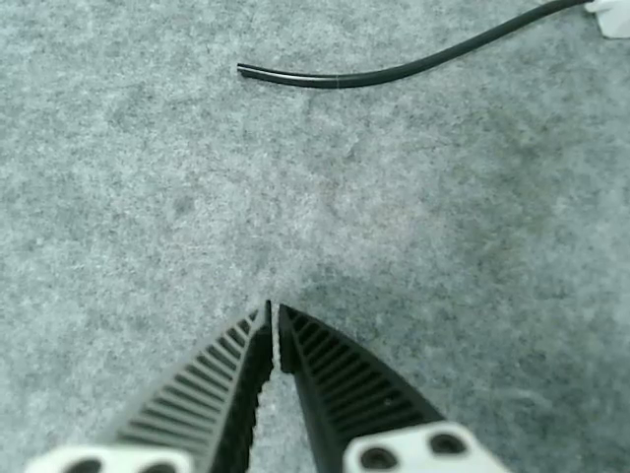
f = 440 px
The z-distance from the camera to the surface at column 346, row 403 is nine centimetres.
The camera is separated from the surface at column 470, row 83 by sixteen centimetres.
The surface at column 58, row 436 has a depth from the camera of fifteen centimetres.
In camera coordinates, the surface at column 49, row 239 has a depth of sixteen centimetres.
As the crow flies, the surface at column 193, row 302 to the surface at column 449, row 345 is nine centimetres.
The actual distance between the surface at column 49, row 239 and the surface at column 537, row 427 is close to eighteen centimetres.
